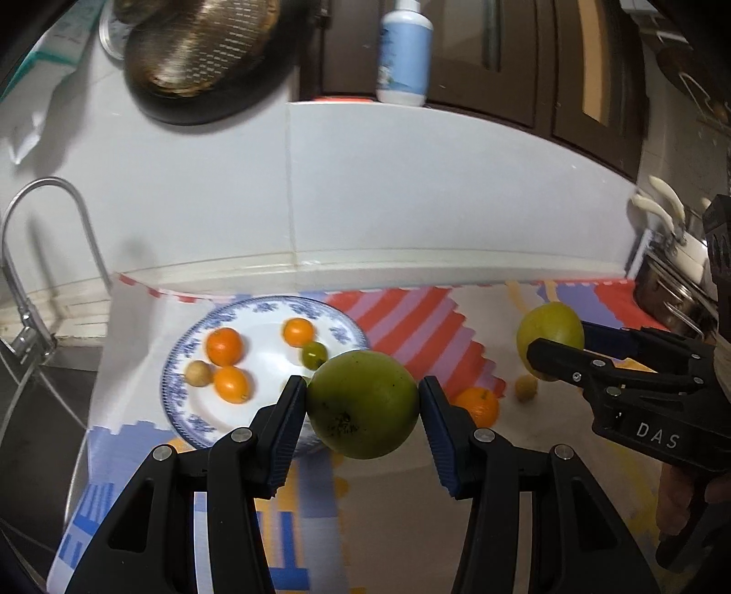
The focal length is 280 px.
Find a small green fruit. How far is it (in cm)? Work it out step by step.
Pixel: (314, 354)
Endpoints: (302, 364), (324, 345)
Span in the image = sqrt((324 - 302)^2 + (364 - 345)^2) = 29 px
True span ≈ 2.7 cm
Distance = focal length * true span / span in the image = 280 * 2.7 / 29 = 26.1 cm
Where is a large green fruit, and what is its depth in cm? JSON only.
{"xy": [363, 425], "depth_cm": 9.9}
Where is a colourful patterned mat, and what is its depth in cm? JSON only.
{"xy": [411, 329], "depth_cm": 32.6}
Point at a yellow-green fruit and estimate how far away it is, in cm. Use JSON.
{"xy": [548, 320], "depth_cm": 14.7}
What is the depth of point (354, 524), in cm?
15.5
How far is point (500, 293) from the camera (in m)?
0.383
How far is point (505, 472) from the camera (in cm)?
5.9
